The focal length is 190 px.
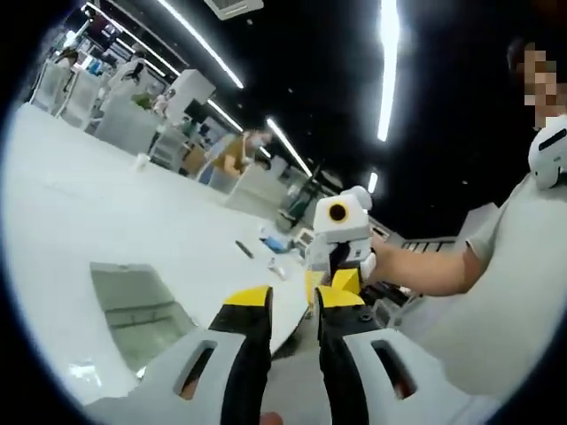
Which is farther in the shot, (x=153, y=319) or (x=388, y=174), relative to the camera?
(x=388, y=174)

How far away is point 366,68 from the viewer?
1.966 meters

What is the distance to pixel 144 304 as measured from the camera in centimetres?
22.4

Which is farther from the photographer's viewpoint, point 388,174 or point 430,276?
point 388,174

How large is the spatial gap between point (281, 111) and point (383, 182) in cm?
311.7

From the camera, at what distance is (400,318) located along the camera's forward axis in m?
1.726

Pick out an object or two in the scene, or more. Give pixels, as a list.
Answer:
- clear box (136, 305)
- table (89, 195)

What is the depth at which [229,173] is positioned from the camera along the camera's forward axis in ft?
5.266

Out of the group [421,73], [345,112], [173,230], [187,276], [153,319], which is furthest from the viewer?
[345,112]

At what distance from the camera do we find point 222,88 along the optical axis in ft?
14.125

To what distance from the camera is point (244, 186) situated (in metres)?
1.297

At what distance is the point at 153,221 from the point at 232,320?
0.614 m

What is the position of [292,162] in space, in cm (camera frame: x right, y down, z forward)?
(2.1, -132.7, 575.0)

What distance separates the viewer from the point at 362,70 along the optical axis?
2031 millimetres

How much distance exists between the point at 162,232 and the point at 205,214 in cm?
40.2

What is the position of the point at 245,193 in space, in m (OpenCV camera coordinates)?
(-0.341, -0.086, 1.358)

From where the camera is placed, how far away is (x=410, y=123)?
7.656 feet

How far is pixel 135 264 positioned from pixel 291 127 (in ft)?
16.065
